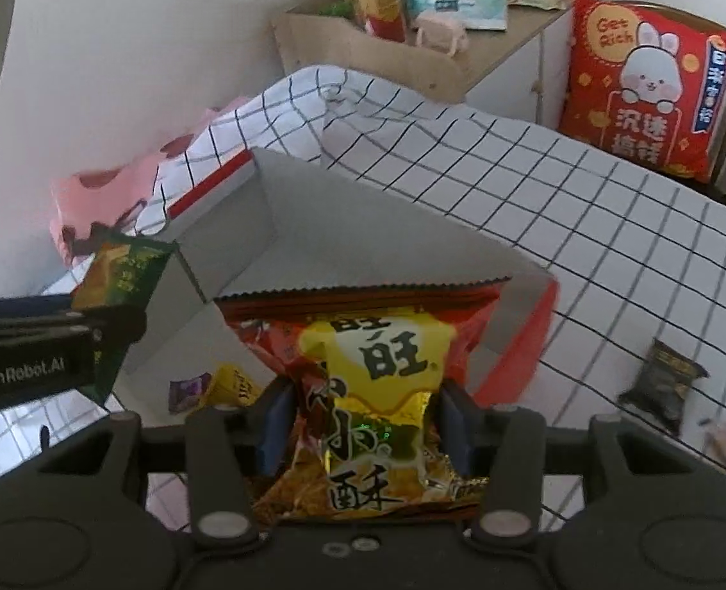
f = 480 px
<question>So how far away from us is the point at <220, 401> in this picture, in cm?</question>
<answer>32.6 cm, roughly.</answer>
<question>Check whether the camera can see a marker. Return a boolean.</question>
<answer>false</answer>
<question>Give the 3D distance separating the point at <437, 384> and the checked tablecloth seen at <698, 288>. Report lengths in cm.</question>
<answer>roughly 35.5 cm</answer>
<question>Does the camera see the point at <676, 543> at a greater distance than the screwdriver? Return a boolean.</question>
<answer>I can't tell, because I don't see any screwdriver.</answer>
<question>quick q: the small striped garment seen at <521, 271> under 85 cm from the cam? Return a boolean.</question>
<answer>I don't see any small striped garment in this image.</answer>
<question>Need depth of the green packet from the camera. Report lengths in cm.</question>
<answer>21.6 cm.</answer>
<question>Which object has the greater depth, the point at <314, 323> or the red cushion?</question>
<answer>That would be the red cushion.</answer>
